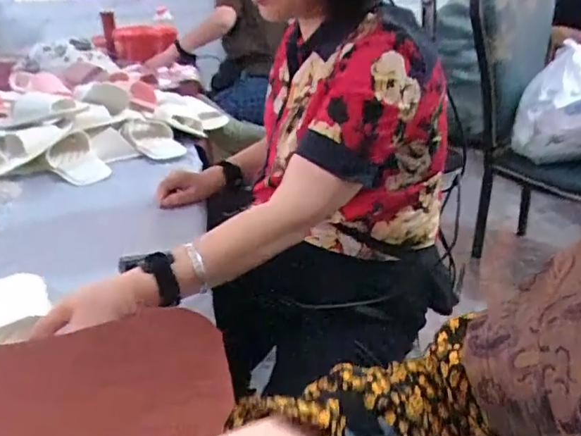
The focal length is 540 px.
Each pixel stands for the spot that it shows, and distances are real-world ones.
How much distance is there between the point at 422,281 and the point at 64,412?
60.8 centimetres

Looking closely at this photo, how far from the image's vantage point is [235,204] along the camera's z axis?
115.0cm

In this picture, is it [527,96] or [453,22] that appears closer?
[527,96]

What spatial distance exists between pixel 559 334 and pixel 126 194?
1.140 meters

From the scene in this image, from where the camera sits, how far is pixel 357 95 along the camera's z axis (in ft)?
2.138

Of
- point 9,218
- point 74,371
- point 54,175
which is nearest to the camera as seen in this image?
point 74,371

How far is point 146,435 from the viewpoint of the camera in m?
0.515

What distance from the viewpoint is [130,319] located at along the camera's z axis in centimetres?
49.8

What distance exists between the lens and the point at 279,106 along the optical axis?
0.885 m

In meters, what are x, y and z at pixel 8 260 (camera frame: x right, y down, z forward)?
(-0.494, 0.074, 0.988)

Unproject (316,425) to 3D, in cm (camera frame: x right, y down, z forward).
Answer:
(1.2, 9.7, 25.5)

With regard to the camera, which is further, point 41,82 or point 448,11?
point 448,11

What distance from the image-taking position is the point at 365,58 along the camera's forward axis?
0.658 metres

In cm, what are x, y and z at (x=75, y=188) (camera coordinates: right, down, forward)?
(-46.1, -6.4, 120.0)

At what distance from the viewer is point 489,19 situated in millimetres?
1503

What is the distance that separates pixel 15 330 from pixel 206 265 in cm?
20.6

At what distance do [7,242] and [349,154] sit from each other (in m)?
0.655

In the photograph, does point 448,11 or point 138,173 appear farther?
point 448,11

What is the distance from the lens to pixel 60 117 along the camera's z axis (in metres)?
1.342

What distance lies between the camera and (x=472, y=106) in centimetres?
250.6

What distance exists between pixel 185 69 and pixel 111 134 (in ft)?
4.626

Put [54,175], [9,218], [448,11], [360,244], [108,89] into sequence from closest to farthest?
[360,244] → [9,218] → [54,175] → [108,89] → [448,11]

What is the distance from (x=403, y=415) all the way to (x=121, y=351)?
0.291 m
